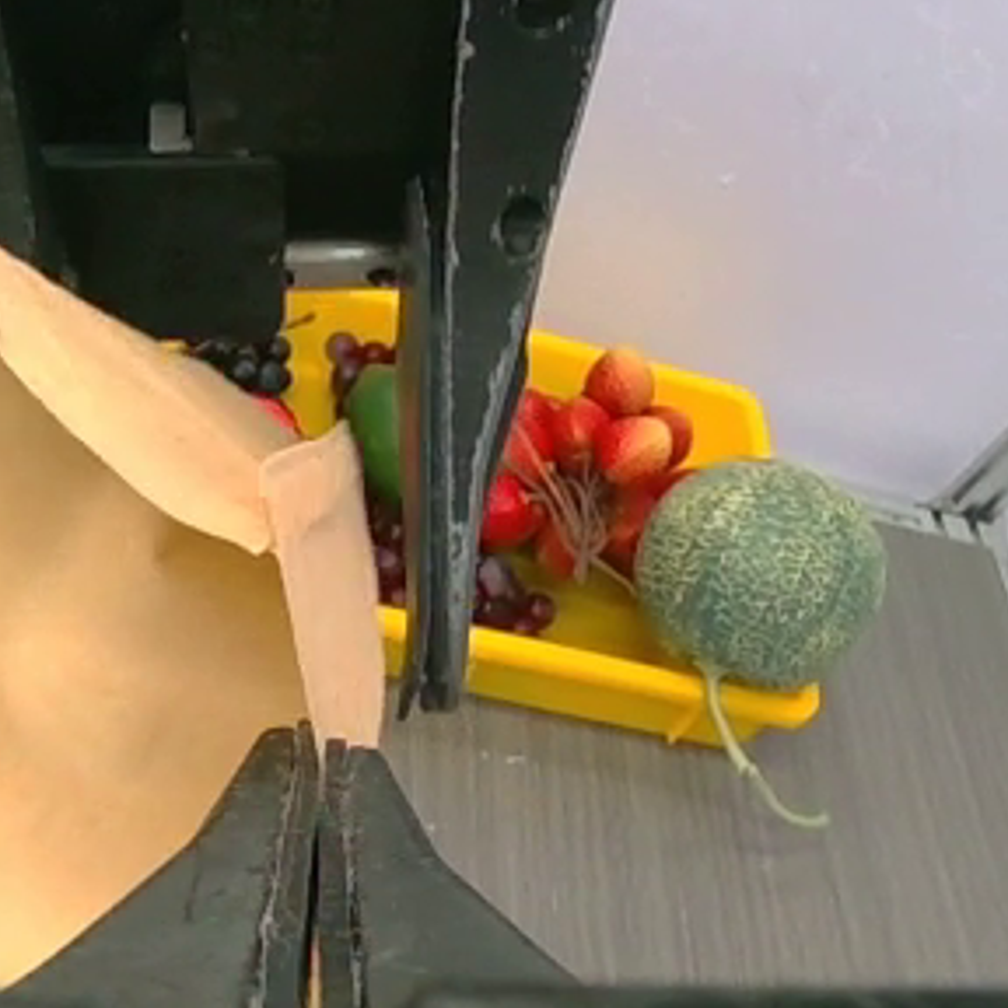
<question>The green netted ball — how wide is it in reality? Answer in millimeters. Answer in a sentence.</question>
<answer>The real-world width of the green netted ball is close to 113mm.</answer>
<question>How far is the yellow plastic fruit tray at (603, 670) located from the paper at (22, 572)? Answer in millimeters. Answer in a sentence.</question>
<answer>From the yellow plastic fruit tray at (603, 670) to the paper at (22, 572) it is 550mm.</answer>
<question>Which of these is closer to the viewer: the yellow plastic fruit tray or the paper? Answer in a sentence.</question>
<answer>Comparing how far the yellow plastic fruit tray and the paper are from the camera, the nearer is the paper.</answer>
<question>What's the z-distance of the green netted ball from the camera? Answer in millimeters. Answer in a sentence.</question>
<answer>The range from the camera to the green netted ball is 641mm.</answer>
